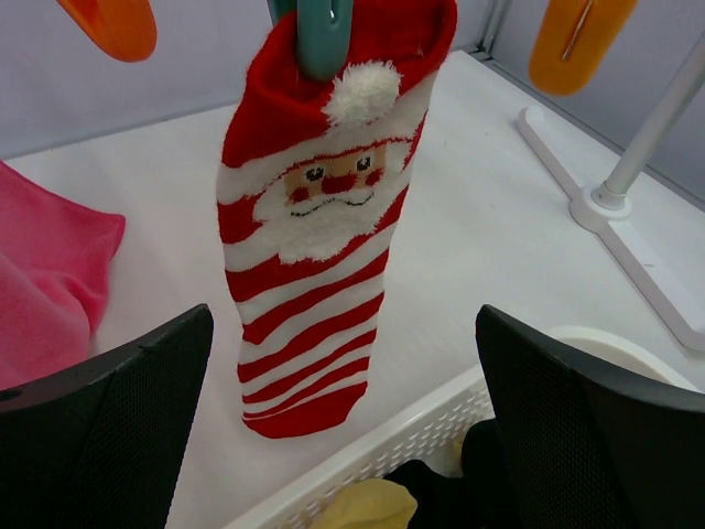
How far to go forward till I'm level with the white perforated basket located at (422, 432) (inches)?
About 0.3 in along the axis.
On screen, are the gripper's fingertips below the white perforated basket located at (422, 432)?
No.
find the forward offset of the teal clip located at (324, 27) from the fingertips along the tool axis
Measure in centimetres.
About 1.6 cm, forward only.
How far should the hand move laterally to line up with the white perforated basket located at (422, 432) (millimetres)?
It's 45 mm to the right.
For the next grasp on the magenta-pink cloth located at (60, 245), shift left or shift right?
Going by the photo, left.
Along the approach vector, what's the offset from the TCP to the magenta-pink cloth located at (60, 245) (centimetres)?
Approx. 16.9 cm.
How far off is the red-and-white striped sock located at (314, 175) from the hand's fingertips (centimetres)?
roughly 5.2 cm
